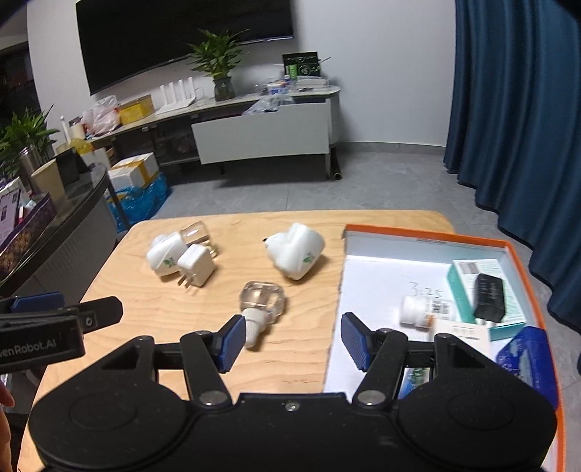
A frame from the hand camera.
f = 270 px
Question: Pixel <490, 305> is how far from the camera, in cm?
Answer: 19.5

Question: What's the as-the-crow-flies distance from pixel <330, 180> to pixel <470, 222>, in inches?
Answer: 26.2

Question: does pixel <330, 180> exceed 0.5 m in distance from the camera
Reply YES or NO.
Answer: YES

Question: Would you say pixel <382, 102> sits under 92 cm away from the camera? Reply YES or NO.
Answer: NO

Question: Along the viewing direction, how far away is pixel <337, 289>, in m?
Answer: 0.297

